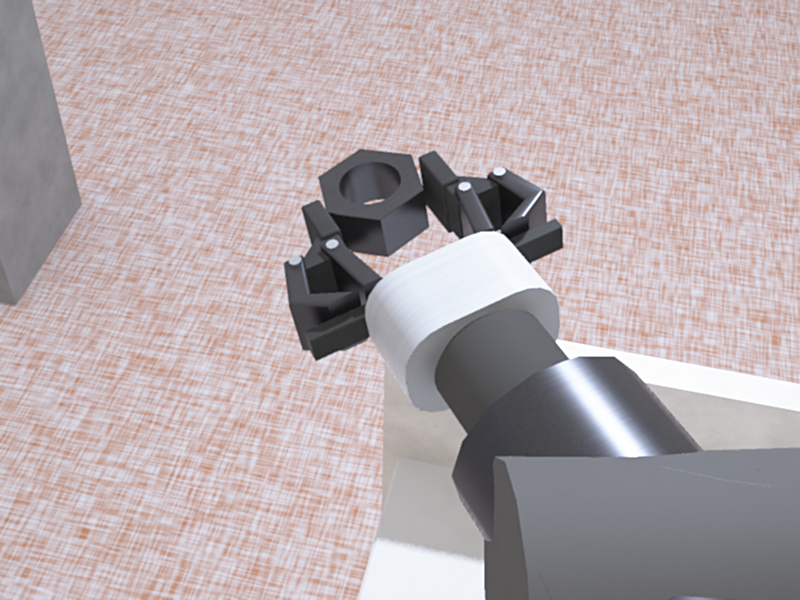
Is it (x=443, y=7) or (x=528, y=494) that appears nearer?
(x=528, y=494)

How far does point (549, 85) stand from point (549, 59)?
8.7 cm

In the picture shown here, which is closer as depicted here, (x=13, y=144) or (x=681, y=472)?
(x=681, y=472)

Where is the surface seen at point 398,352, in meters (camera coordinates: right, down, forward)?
(-0.001, 0.018, 0.368)

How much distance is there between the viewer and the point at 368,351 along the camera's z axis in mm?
1633

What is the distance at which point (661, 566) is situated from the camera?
266mm

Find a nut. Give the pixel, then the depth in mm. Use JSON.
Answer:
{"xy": [381, 218], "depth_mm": 416}

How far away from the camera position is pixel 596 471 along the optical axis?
0.292 metres

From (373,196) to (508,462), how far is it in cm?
18.3

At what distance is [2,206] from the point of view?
5.190 ft

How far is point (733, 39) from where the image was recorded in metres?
2.232

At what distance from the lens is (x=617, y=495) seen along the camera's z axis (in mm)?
280

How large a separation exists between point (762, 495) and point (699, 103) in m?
1.906

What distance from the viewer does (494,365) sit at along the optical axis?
34.9 centimetres

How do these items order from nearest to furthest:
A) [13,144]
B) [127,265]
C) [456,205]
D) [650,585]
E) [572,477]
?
[650,585], [572,477], [456,205], [13,144], [127,265]

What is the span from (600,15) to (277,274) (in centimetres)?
98.4

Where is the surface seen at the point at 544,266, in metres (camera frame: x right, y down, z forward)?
(0.232, -0.054, 1.766)

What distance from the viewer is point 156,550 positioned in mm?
1395
